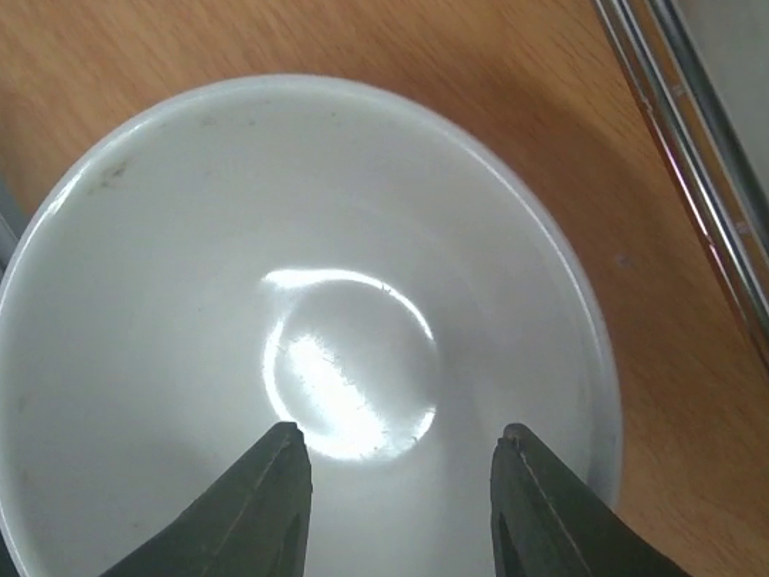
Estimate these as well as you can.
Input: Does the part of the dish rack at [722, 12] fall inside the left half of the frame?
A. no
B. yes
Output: A
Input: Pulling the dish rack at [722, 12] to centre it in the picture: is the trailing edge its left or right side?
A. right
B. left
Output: A
